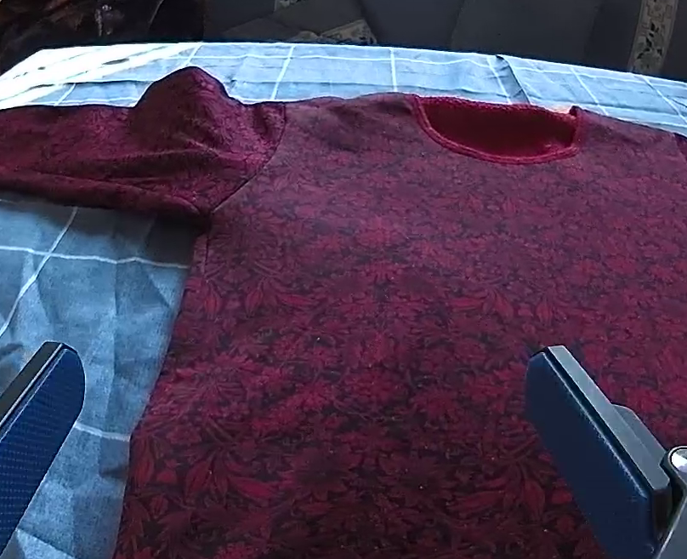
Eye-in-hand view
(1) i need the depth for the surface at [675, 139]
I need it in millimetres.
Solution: 438 mm
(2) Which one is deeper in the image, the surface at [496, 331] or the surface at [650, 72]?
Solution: The surface at [650, 72]
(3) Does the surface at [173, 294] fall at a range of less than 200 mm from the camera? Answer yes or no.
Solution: No
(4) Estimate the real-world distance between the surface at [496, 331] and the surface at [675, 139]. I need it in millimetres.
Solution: 350 mm
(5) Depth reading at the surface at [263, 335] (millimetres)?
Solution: 266 mm
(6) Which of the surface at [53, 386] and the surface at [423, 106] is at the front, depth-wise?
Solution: The surface at [53, 386]
